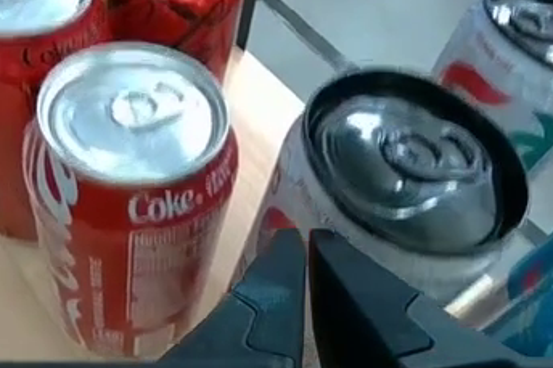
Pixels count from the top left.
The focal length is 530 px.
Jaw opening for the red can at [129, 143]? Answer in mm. about 58mm
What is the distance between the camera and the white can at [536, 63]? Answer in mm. about 159mm
